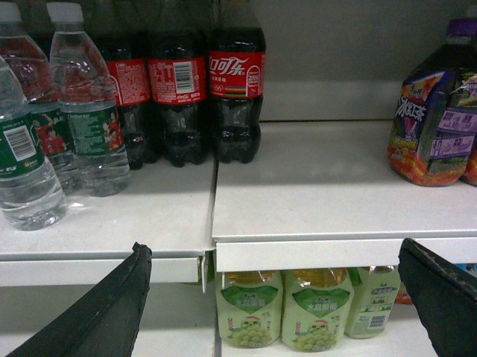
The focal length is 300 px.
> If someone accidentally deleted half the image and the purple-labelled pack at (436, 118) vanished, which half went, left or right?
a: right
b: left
a
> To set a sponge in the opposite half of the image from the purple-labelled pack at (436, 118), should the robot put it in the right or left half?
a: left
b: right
a
